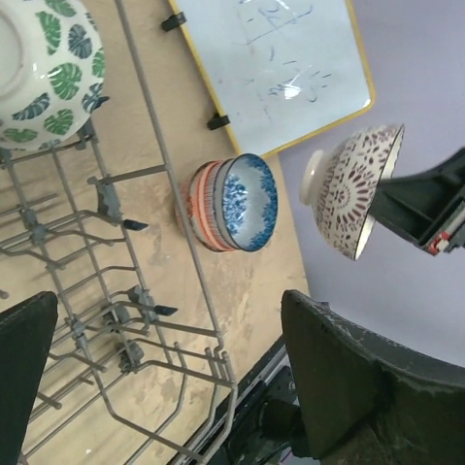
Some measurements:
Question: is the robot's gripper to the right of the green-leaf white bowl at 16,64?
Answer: yep

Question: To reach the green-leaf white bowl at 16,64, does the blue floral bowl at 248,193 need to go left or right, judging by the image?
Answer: left

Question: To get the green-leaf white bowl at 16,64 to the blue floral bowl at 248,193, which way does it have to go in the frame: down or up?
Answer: down

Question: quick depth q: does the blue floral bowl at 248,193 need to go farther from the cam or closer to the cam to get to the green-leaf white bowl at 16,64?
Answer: closer

